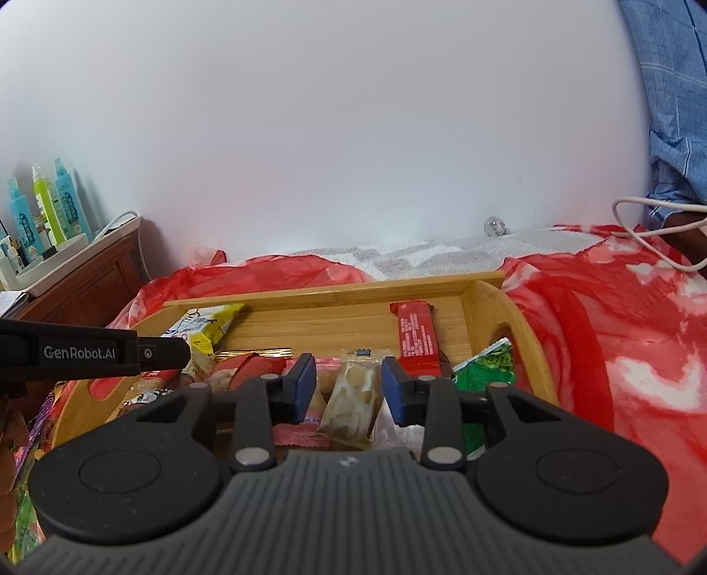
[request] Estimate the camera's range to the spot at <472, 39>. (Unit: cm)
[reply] around 35.3 centimeters
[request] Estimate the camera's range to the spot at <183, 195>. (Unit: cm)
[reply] around 54.7 centimeters
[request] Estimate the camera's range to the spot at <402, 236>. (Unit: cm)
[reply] around 52.0 centimeters
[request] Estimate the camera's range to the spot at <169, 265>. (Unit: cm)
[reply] around 62.5 centimeters
